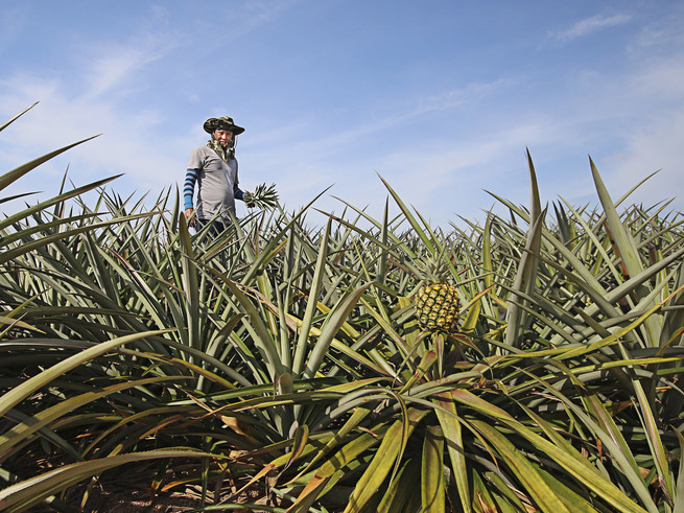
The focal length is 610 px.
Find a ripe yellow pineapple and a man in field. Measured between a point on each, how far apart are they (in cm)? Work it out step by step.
Ripe yellow pineapple: pixel (437, 298), depth ≈ 155.4 cm
Man in field: pixel (214, 177), depth ≈ 468.3 cm
Offset in the image plane ≈ 109.1 cm
Depth offset = 468.3 − 155.4 = 312.9 cm
Distance = √(offset in the image plane² + depth offset²) = √(109.1² + 312.9²) = 331.4 cm
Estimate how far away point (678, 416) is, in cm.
155.5
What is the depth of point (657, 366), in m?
1.523
